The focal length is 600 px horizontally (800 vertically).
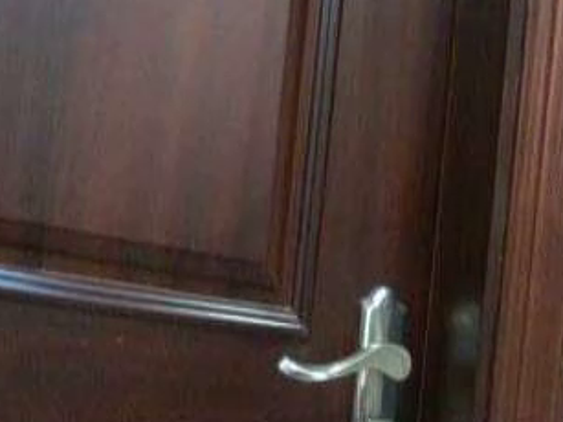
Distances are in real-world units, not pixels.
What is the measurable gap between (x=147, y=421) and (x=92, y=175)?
153 millimetres

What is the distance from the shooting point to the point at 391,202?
52.9cm

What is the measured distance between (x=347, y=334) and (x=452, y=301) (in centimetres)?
9.4

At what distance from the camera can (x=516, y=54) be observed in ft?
1.568

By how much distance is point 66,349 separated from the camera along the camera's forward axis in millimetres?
464

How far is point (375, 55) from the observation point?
537 millimetres

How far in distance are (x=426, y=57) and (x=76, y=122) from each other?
304mm

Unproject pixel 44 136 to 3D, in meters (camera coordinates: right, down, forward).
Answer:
(-0.183, -0.042, 0.480)

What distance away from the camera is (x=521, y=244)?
1.491 feet

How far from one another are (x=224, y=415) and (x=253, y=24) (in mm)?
247

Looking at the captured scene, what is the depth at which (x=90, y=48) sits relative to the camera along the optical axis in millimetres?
492

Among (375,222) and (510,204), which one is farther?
(375,222)

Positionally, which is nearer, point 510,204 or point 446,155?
point 510,204

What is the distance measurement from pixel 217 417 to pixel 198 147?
168 millimetres

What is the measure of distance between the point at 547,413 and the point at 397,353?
0.409 feet

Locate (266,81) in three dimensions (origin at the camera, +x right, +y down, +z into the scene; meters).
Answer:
(-0.011, -0.081, 0.518)

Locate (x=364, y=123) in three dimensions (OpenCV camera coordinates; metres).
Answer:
(0.074, -0.057, 0.531)

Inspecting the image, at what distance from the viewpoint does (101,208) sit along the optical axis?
483 mm

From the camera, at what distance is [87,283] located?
47.2 cm

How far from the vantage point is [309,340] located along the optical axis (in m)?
0.506
